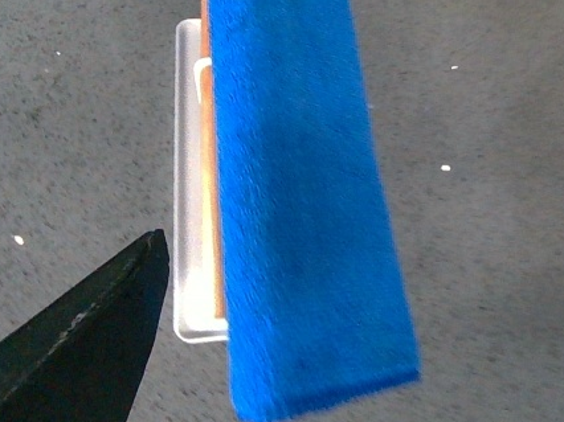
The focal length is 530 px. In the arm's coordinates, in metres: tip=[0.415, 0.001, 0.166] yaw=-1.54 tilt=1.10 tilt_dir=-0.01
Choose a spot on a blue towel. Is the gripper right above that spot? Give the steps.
Blue towel: pixel (322, 336)
Spot straight below the gripper: (319, 366)
Gap right in the picture ≈ 0.001 m
Gap up in the picture ≈ 0.011 m
Picture right, in the arm's axes = (cos(yaw), sin(yaw)) = (cos(-1.54), sin(-1.54)) = (0.031, -1.000)
Picture up, in the arm's axes = (-sin(yaw), cos(yaw)) = (1.000, 0.031)
Move = gap right * picture right + gap up * picture up = 0.001 * (0.031, -1.000) + 0.011 * (1.000, 0.031) = (0.011, -0.001) m
Goal = tip + move = (0.415, 0.001) + (0.011, -0.001) = (0.426, 0.000) m
Distance to move = sqrt(0.011^2 + (-0.001)^2) = 0.011 m
Lined up (within 0.02 m)? 0.011 < 0.02, so yes
